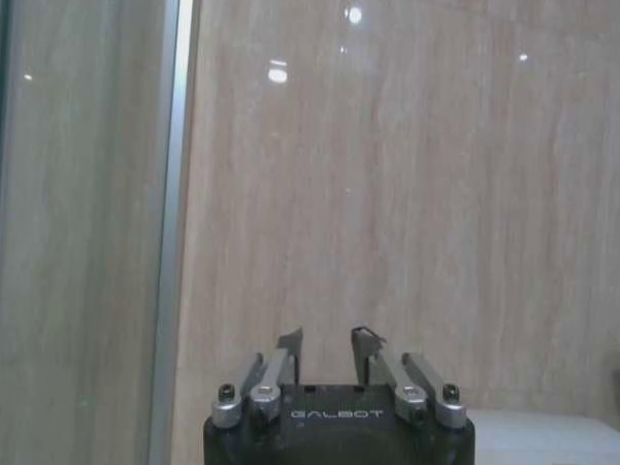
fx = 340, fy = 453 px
Input: Tell me the distance between the camera and the spot at pixel (130, 156). In cm, please. Reply in plain English.
Output: 55.8 cm from the camera.
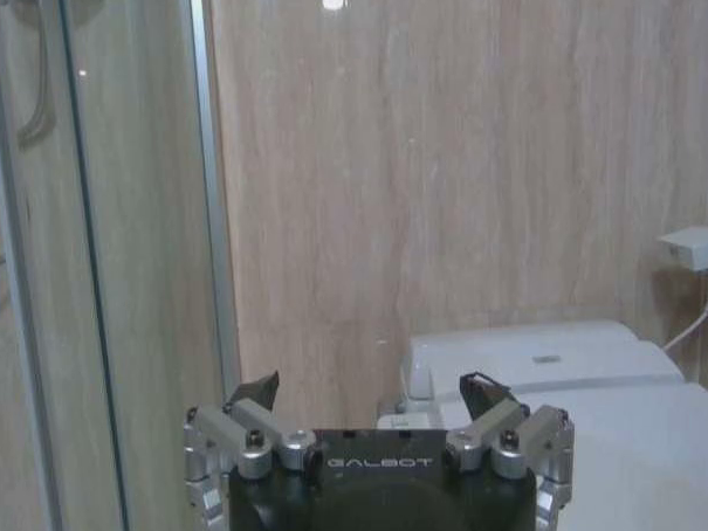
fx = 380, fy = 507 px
Input: Tell me the distance between the camera and the spot at pixel (421, 157). In cm, please. Reply in plain English.
Output: 80.6 cm from the camera.
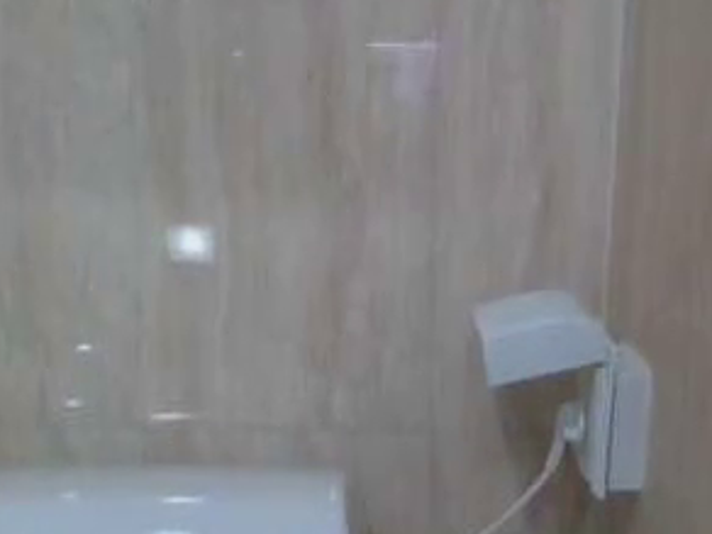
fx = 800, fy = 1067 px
Input: Tell me the distance between the camera and the spot at pixel (218, 437). In cm, please. Reply in plain English.
Output: 82.8 cm from the camera.
